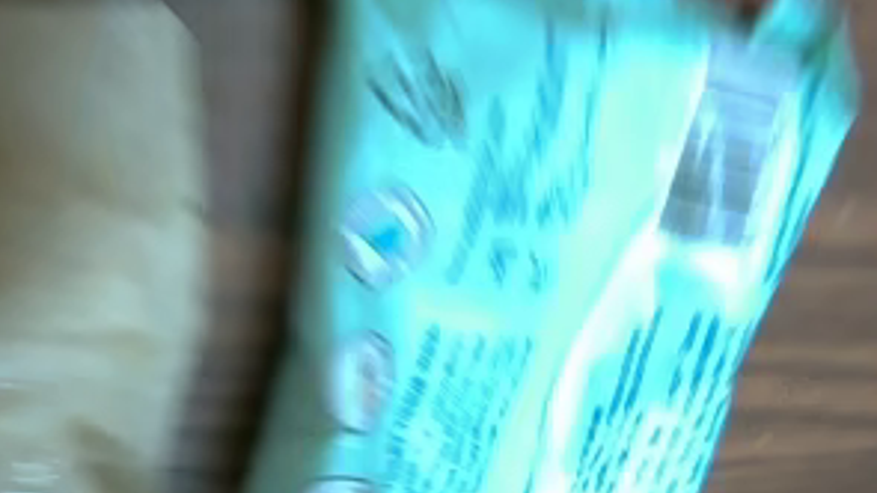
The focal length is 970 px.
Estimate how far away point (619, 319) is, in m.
0.129
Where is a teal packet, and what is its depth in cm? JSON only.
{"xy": [578, 138], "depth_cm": 11.9}
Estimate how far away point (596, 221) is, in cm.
12.4
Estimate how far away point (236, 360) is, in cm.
14.7
